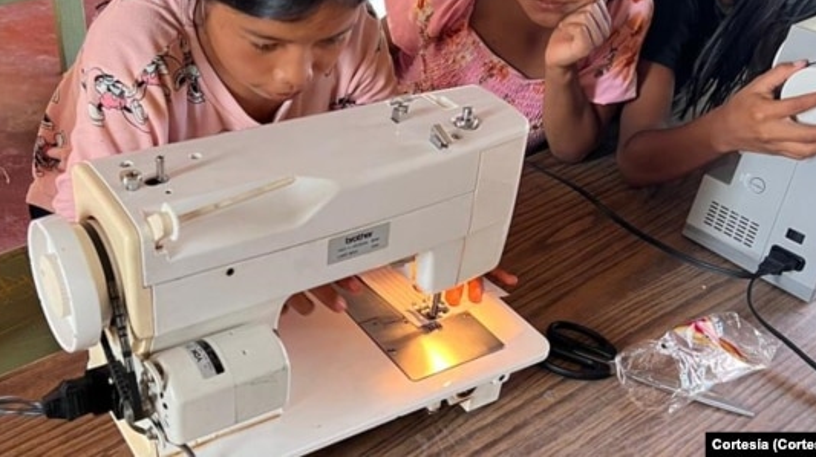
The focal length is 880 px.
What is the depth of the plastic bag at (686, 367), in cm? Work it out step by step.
Edges: (631, 400), (770, 336)
Actual size ~ 15.8 cm
Apparent size = sqrt((770 - 631)**2 + (400 - 336)**2) = 153 px
Distance = focal length * actual size / apparent size = 880 * 15.8 / 153 = 90.9 cm
